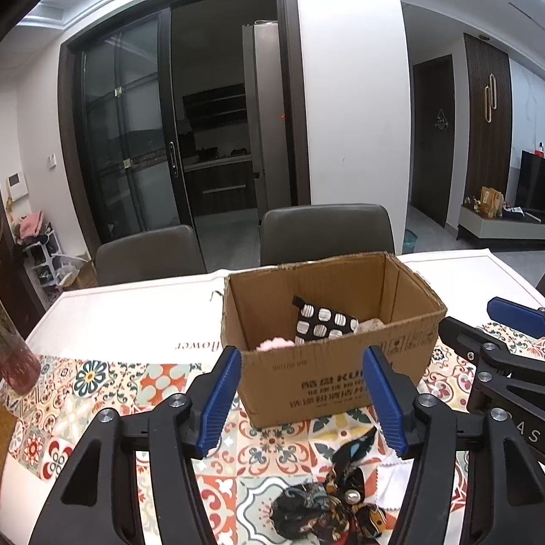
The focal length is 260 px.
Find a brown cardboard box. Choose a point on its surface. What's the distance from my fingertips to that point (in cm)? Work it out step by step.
Where the fingertips would meet: pixel (301, 352), depth ≈ 13.1 cm
Brown cardboard box: pixel (312, 379), depth ≈ 24.8 cm
Forward = object depth - fingertip depth = 24.8 - 13.1 = 11.7 cm
Right of the fingertips ≈ 1.1 cm
Down from the fingertips ≈ 6.1 cm
Distance = √(forward² + right² + down²) = √(11.7² + 1.1² + 6.1²) = 13.2 cm
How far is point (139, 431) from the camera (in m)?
0.063
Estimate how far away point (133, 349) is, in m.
0.421
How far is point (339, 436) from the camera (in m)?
0.283
